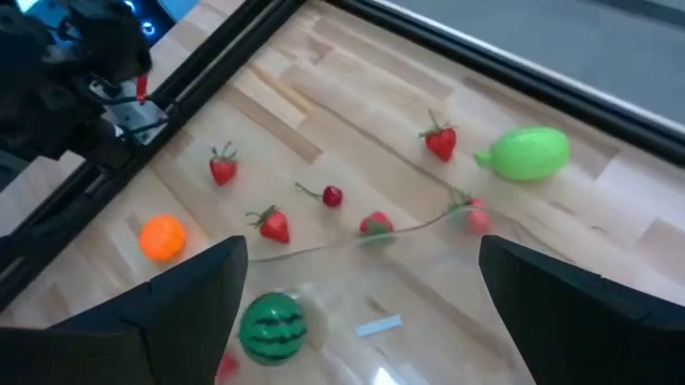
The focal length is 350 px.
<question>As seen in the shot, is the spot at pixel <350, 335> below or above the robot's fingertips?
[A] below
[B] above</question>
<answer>A</answer>
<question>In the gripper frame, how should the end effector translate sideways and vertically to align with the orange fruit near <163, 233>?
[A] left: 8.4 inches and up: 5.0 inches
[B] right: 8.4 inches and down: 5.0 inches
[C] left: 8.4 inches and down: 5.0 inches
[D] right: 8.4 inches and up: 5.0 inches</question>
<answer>C</answer>
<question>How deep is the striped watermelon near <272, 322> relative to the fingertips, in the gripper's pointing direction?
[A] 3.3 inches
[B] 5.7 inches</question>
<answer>B</answer>
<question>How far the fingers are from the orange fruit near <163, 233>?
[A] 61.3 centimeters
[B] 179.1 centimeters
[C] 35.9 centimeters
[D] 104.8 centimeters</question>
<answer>C</answer>
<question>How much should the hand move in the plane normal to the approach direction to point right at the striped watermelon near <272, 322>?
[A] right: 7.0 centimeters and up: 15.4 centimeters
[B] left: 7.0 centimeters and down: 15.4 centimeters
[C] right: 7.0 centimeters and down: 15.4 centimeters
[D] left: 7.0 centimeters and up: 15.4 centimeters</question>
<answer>B</answer>
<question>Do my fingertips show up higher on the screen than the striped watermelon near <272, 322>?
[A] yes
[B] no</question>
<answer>A</answer>
